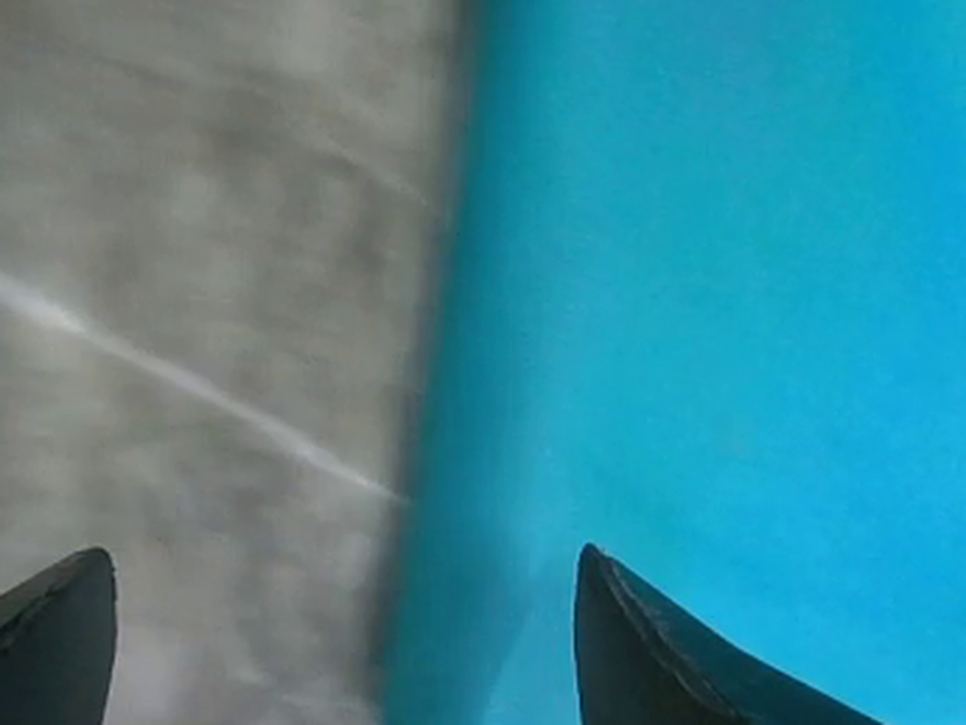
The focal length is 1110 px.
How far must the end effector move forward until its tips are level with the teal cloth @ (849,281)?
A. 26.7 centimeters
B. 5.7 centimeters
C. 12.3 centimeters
B
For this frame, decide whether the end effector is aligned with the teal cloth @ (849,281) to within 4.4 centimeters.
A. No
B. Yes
A
